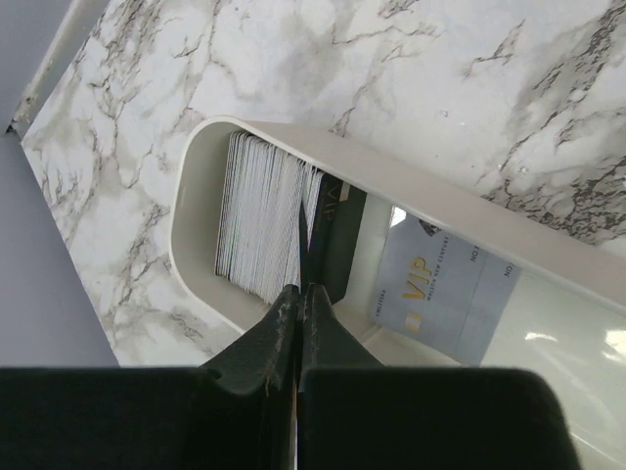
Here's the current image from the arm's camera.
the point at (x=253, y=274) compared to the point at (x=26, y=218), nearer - the point at (x=253, y=274)
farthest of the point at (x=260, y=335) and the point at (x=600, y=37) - the point at (x=600, y=37)
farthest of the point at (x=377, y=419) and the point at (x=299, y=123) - the point at (x=299, y=123)
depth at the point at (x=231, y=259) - 0.239 m
